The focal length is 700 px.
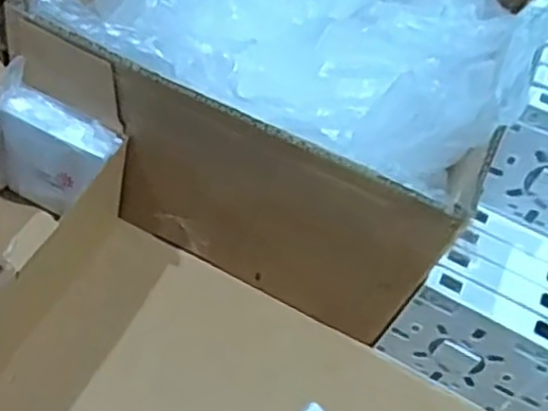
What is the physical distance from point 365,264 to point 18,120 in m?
0.24

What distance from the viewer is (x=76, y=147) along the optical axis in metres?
0.45

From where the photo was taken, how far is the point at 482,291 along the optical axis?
0.46 m

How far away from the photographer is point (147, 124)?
44.5 cm

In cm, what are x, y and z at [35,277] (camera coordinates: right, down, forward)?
(-16.8, 5.1, 47.3)

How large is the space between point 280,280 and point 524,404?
172mm

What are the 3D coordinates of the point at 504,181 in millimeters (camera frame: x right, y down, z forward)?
(142, -15, 487)

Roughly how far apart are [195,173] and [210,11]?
0.12 meters

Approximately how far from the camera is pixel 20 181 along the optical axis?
49.5 centimetres

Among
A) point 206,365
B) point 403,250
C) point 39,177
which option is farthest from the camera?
point 206,365

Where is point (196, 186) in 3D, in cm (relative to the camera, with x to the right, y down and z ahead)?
(-5.4, -1.2, 47.1)

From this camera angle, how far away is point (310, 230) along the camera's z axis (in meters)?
0.46

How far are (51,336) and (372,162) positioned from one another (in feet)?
0.78

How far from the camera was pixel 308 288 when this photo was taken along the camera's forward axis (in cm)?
50.2

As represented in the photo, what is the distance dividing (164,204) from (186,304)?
1.048ft

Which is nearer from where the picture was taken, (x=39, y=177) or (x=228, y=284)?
(x=39, y=177)

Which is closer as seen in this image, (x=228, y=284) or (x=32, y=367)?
(x=32, y=367)

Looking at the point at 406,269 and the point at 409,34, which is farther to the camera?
the point at 409,34

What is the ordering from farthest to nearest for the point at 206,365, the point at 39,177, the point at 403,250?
the point at 206,365 > the point at 39,177 > the point at 403,250

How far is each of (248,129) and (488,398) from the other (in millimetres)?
246

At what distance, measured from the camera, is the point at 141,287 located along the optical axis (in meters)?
0.49

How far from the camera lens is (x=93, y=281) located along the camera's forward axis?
0.48m

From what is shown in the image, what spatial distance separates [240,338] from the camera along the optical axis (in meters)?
0.78
